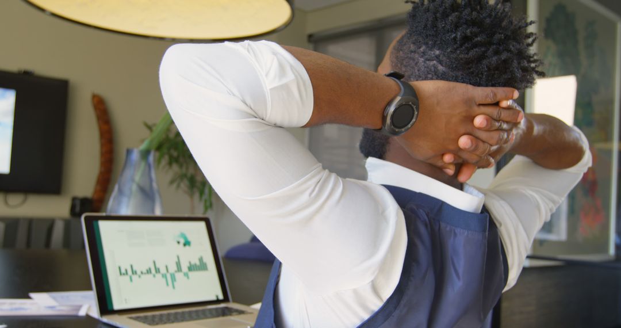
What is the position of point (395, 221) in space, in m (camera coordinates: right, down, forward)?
(0.10, 0.07, 0.63)

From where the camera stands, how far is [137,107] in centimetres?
511

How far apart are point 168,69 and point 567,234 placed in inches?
99.7

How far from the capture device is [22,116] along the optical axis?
4.46 m

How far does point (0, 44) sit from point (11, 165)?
95cm

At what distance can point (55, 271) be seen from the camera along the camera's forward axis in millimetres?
1637

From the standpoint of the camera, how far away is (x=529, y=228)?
94 centimetres

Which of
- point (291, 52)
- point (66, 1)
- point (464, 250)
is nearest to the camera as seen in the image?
point (291, 52)

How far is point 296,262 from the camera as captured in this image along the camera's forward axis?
0.59 meters

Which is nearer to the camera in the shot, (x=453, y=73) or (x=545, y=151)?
(x=453, y=73)

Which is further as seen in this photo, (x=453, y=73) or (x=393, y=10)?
(x=393, y=10)

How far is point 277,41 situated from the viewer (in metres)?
5.58

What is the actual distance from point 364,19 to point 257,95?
519 centimetres

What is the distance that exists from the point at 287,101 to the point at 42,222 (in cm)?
423

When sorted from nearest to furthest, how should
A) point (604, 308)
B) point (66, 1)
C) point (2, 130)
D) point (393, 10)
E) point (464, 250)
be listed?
point (464, 250) → point (66, 1) → point (604, 308) → point (2, 130) → point (393, 10)

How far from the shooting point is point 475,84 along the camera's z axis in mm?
771

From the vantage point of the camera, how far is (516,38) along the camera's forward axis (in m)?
0.78

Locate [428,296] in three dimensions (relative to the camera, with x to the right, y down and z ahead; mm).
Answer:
(144, 162, 681)

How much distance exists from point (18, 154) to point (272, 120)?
4513 mm

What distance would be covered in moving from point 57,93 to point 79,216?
1.04 metres

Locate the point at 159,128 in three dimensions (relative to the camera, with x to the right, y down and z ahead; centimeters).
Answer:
(-53, -12, 195)

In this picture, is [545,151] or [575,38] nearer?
[545,151]

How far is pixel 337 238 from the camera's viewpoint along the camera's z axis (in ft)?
1.88
